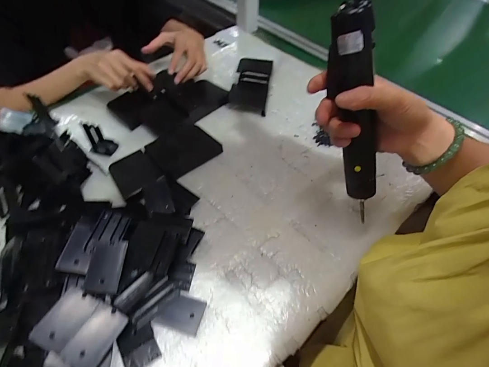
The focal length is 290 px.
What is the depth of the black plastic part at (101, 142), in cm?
46.5
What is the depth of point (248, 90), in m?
0.564
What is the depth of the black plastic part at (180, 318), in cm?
32.5
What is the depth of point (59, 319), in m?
0.293
